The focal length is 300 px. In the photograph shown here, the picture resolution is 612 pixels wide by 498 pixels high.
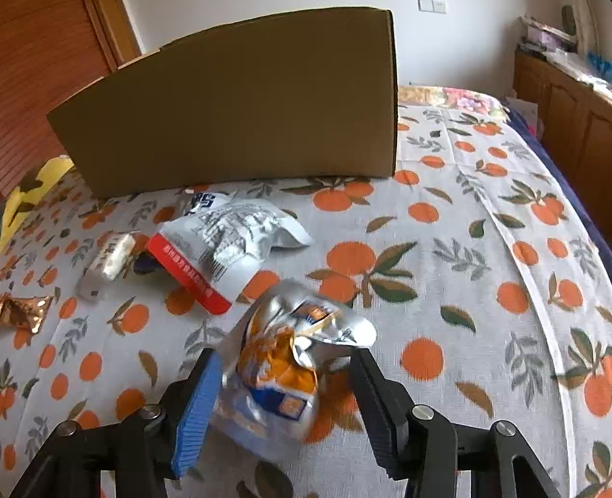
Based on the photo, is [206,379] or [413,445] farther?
[206,379]

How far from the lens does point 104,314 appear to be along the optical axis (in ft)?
0.524

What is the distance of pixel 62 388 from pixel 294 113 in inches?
9.25

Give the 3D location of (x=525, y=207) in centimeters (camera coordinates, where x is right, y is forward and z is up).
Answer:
(16.4, 17.6, 3.5)

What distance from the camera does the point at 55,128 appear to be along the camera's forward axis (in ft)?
0.627

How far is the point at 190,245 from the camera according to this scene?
0.157 metres

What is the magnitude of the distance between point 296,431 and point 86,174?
1.008ft

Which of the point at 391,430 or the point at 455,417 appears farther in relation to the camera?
the point at 455,417

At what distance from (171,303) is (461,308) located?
16.0cm

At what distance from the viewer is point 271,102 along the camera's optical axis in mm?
177

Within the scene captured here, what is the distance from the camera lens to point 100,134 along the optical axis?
200 millimetres

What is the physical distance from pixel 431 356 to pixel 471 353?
0.021 m

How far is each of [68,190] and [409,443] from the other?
0.474m

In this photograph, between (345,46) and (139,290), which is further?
(139,290)

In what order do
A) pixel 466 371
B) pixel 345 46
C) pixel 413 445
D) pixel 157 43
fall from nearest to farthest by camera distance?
pixel 413 445 → pixel 466 371 → pixel 345 46 → pixel 157 43

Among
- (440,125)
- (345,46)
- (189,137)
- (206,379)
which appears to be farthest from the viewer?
(440,125)

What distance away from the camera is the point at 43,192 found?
45.9cm

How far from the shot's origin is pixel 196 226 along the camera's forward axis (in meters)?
0.163

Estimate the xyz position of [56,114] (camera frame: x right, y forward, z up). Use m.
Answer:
(-0.224, 0.178, 0.134)

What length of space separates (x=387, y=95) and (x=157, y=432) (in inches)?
7.85

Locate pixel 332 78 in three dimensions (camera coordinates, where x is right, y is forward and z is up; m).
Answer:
(0.018, 0.159, 0.105)

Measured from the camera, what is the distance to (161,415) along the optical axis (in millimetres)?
66

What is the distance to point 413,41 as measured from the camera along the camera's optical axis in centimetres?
142.7
